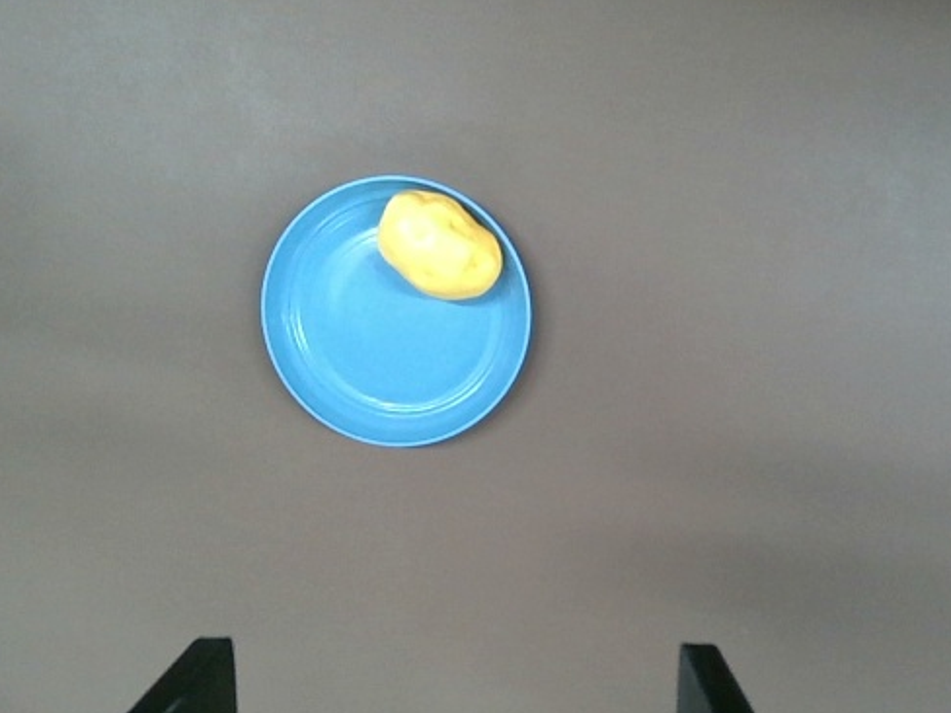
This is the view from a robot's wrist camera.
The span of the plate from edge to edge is 7.9 inches.
